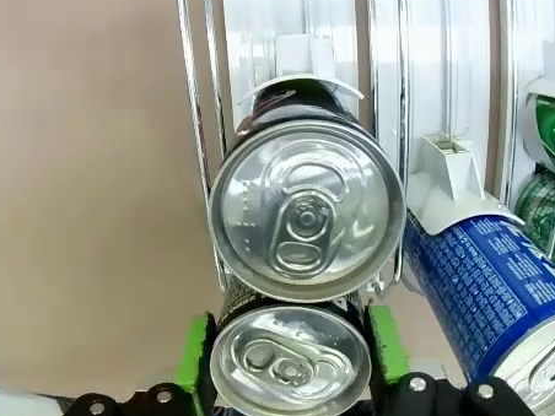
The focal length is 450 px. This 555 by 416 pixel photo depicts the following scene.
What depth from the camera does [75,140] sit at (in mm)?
232

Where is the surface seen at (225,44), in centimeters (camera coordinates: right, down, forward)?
(-2.6, -8.2, 21.3)

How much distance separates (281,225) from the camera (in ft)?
0.36

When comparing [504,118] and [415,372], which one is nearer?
[415,372]

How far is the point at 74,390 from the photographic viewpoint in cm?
30.8

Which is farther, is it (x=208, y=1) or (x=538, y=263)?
(x=208, y=1)

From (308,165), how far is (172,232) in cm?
16.4

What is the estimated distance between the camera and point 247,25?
7.98 inches

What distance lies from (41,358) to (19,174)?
0.15 metres

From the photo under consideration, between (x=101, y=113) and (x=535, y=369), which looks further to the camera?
(x=101, y=113)

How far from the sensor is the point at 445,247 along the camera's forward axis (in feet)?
0.56

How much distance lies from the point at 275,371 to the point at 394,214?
0.06m

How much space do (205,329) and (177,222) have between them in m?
0.12

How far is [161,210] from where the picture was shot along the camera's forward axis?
0.817 ft

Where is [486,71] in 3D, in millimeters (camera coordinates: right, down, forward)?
(112, -72, 211)

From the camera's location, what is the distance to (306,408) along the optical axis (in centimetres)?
13.4

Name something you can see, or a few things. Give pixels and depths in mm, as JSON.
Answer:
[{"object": "cola can", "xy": [287, 360], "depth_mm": 129}]

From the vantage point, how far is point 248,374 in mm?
131
